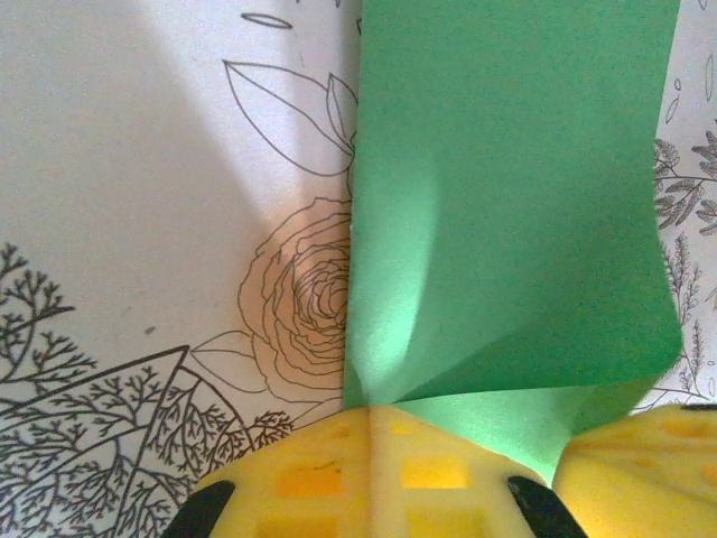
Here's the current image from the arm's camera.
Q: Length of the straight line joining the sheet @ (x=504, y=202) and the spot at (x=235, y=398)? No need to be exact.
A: 7cm.
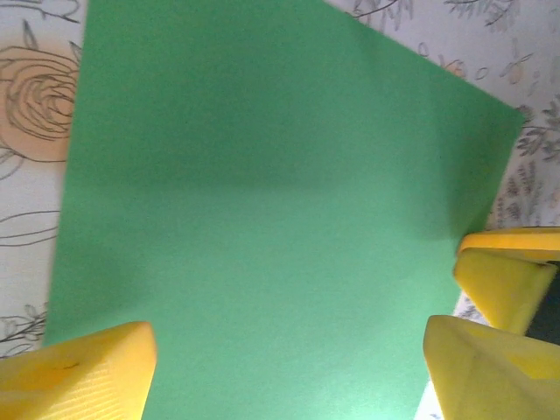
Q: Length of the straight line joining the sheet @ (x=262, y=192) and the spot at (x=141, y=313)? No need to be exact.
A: 5cm.
